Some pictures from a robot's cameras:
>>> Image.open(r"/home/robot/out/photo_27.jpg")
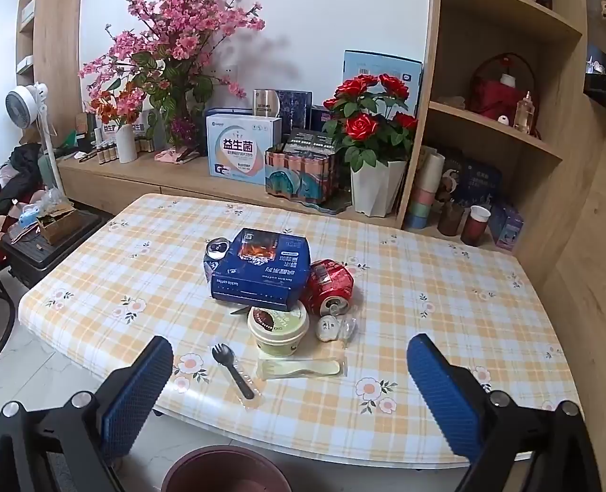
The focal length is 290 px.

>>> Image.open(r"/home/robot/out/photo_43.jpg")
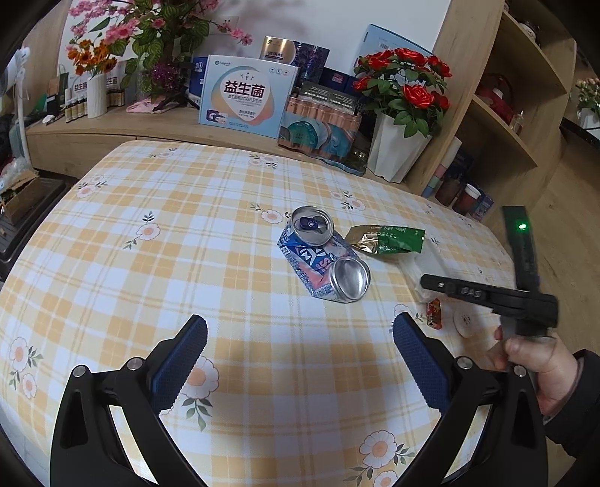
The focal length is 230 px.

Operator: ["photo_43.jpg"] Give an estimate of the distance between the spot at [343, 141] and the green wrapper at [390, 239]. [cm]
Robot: approx 37.6 cm
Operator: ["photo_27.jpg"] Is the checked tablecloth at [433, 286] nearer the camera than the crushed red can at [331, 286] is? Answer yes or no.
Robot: No.
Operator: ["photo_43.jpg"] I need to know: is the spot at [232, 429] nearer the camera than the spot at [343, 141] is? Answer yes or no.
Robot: Yes.
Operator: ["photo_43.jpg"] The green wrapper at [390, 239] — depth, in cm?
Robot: 28.9 cm, roughly.
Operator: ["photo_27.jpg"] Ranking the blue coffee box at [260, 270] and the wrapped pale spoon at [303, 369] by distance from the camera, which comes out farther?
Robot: Looks like the blue coffee box.
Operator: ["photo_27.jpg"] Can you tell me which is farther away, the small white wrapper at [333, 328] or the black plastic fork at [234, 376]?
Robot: The small white wrapper, by depth.
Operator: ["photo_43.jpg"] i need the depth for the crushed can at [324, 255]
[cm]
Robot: Around 27.0 cm.
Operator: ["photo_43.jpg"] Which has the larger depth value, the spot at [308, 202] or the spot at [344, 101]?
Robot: That would be the spot at [344, 101].
